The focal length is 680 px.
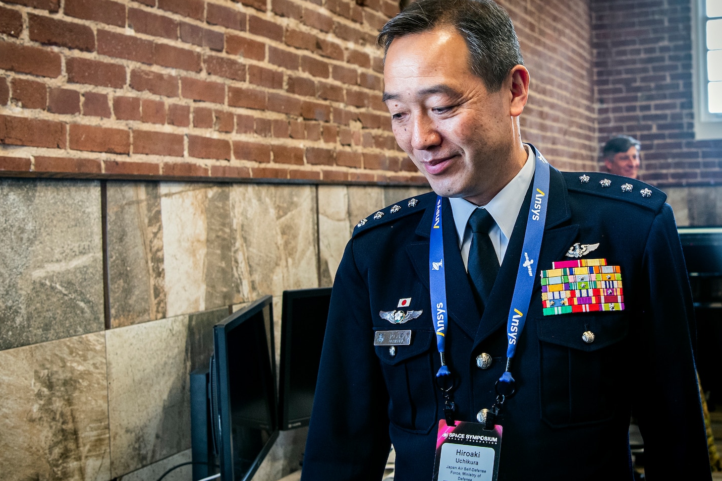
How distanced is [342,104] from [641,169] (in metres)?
4.23

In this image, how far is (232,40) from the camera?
95.8 inches

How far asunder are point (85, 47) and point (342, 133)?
4.35 feet

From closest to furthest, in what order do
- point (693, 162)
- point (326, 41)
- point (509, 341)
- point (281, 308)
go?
1. point (509, 341)
2. point (281, 308)
3. point (326, 41)
4. point (693, 162)

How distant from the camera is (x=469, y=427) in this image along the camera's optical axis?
3.62 ft

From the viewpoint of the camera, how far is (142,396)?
2042mm

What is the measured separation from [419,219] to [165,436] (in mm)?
1241

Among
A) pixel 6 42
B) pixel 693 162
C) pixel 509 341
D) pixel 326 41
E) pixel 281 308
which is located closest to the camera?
pixel 509 341

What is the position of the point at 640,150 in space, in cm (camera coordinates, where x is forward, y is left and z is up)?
(635, -262, 84)

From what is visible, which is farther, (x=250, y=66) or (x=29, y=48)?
(x=250, y=66)

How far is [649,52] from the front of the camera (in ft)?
20.8

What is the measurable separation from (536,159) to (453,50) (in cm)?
29

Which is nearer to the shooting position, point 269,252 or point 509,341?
point 509,341

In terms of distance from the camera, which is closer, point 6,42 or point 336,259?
point 6,42

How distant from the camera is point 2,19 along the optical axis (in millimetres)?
1695

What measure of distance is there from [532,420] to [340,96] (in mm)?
2185

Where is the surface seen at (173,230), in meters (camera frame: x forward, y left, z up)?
(2.17, 0.59, 0.03)

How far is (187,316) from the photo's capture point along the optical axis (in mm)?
2227

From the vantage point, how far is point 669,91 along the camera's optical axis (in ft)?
20.5

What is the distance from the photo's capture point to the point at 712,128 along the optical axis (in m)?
6.10

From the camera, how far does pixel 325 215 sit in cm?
292

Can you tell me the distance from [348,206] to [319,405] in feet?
6.16

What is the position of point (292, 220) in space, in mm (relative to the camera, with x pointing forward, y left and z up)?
(2715, 271, 79)
